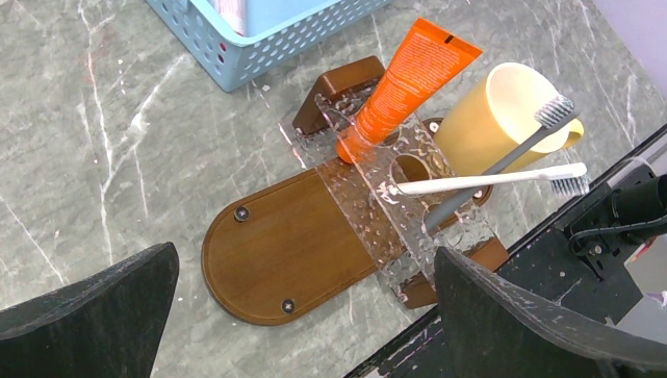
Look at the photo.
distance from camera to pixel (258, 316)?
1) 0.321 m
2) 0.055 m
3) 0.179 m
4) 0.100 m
1

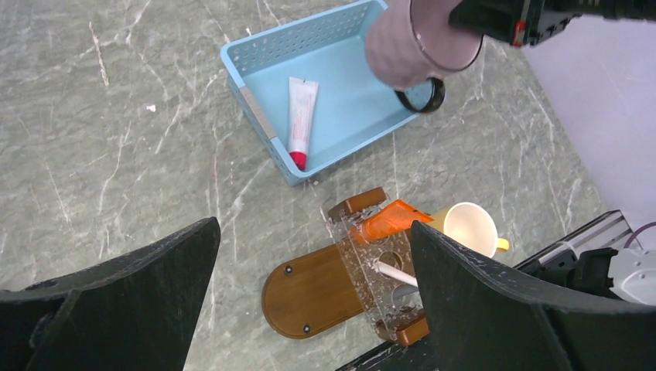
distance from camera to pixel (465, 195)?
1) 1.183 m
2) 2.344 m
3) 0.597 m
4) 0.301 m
3

